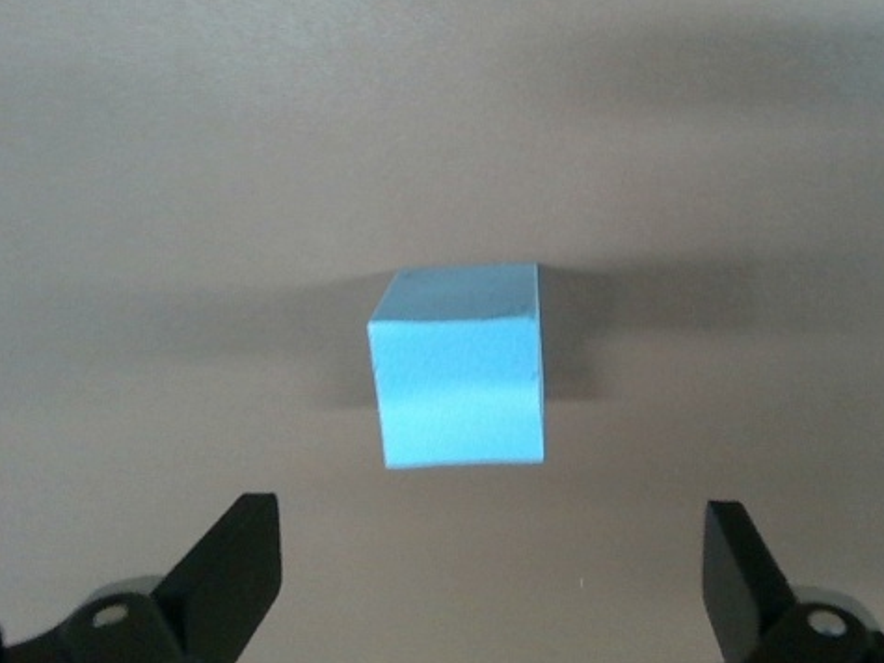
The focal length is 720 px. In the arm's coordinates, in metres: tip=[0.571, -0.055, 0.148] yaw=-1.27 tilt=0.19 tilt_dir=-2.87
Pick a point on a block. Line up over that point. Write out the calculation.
Block: pixel (460, 365)
Where the gripper would land: (509, 373)
Error right in the image ≈ -0.017 m
Error up in the image ≈ 0.003 m
Image right, in the arm's axes = (cos(yaw), sin(yaw)) = (cos(-1.27), sin(-1.27)) = (0.296, -0.955)
Image up, in the arm's axes = (-sin(yaw), cos(yaw)) = (0.955, 0.296)
Move = error right × image right + error up × image up = -0.017 × (0.296, -0.955) + 0.003 × (0.955, 0.296) = (-0.002, 0.017) m
New position = tip + move = (0.571, -0.055) + (-0.002, 0.017) = (0.569, -0.038) m
Distance to move = √((-0.002)² + 0.017²) = 0.017 m
Already lined up (within 0.02 m)? 0.017 < 0.02, so yes
